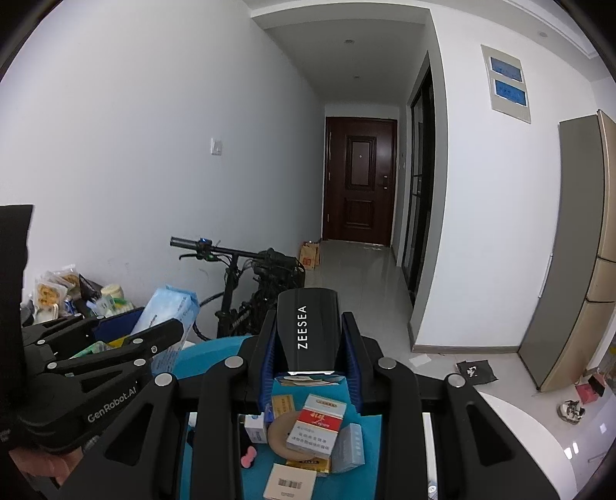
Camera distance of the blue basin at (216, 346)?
337 millimetres.
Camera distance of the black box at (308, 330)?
97 millimetres.
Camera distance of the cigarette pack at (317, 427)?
238 millimetres.
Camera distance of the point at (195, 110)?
907 millimetres.
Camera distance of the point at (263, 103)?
1540 millimetres.
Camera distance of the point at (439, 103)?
1062 millimetres.
